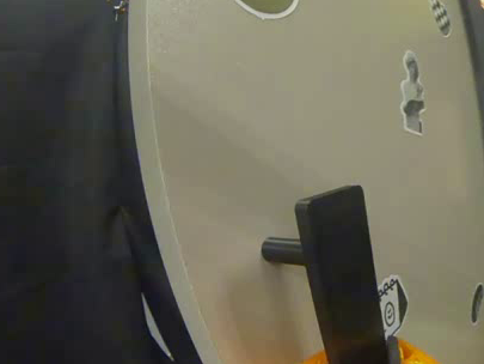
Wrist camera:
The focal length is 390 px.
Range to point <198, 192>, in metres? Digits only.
0.125
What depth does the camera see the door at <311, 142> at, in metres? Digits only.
0.160
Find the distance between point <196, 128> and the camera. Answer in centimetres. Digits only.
12.6
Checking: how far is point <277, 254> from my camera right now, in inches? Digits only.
5.3
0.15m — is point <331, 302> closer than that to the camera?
yes
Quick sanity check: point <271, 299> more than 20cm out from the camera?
no
